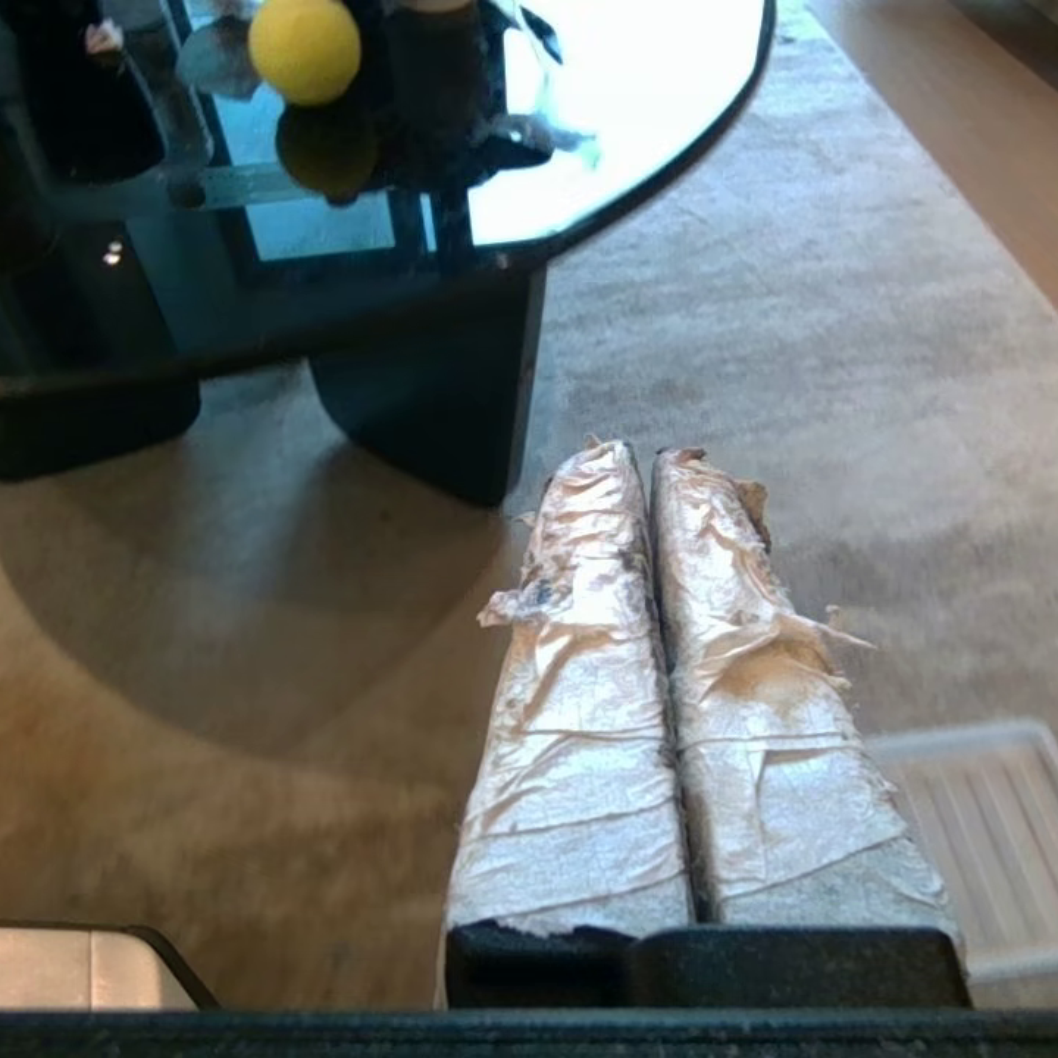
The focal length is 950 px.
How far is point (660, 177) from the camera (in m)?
0.547
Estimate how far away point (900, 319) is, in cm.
113.3
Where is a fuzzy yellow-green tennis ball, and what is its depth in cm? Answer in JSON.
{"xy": [306, 46], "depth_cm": 55.7}
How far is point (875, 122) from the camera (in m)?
1.408
